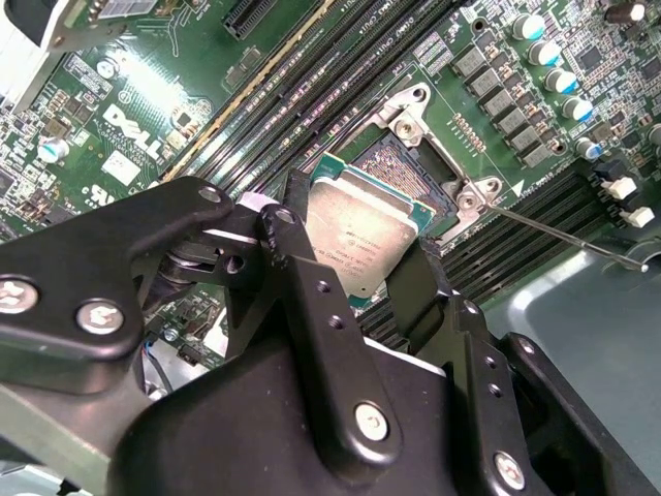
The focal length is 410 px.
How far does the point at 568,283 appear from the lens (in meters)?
0.209

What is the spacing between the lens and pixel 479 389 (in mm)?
85

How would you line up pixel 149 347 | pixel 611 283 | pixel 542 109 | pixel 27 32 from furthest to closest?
pixel 149 347 → pixel 611 283 → pixel 542 109 → pixel 27 32

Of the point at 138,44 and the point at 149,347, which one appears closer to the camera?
the point at 138,44

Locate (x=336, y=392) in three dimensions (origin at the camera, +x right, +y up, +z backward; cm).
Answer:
(0.1, -2.3, -6.4)

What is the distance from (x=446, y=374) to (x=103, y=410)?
7.1cm

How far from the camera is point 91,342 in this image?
0.057 m

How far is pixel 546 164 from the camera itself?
184 millimetres

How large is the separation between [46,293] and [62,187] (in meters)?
0.152

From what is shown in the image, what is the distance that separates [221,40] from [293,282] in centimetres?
11.5

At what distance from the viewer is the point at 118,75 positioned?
16.1 cm

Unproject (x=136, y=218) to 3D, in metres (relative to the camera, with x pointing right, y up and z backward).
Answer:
(-0.040, 0.006, -0.085)

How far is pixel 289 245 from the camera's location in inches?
4.00

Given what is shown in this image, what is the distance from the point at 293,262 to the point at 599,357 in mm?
155

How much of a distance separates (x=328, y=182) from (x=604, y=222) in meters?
0.148

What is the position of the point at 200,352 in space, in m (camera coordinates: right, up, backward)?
(-0.076, -0.063, -0.240)

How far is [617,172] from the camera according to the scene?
168 millimetres

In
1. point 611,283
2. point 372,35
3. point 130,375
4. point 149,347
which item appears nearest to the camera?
point 130,375

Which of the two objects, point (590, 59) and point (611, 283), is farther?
point (611, 283)

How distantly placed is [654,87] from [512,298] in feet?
0.374

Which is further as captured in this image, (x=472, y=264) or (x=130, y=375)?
(x=472, y=264)

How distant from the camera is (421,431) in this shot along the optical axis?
76 mm

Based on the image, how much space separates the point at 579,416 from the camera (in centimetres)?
9.3
